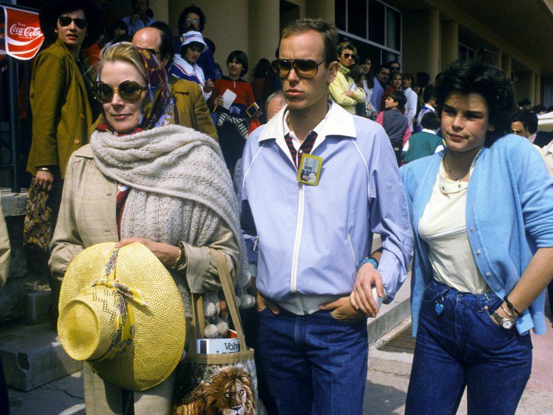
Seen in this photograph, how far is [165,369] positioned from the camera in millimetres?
2325

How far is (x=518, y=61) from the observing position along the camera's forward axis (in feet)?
103

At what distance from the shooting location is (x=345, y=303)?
2632 mm

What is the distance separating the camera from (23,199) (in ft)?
15.2

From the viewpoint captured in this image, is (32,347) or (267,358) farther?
(32,347)

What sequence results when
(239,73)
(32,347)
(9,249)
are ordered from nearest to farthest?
(9,249) → (32,347) → (239,73)

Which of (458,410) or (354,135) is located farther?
(458,410)

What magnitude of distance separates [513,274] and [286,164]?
1.06 meters

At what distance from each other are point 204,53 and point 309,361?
17.0 feet

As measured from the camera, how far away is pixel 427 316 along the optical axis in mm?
2989

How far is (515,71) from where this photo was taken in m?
34.4

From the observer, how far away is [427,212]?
9.83 ft

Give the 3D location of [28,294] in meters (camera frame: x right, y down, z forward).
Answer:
(-1.73, 0.60, 4.63)

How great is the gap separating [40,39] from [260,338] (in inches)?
122

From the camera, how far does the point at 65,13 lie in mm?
4627

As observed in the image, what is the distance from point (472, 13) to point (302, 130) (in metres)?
21.0

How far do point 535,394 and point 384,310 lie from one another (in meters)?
1.80

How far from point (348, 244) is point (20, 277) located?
9.65 ft

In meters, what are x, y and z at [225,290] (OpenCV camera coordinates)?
(-0.20, 0.32, 2.57)

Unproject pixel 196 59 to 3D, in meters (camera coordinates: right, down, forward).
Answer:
(-0.81, -1.51, 6.75)

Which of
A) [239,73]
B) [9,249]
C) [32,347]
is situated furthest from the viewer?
[239,73]

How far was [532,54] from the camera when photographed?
32.4 meters
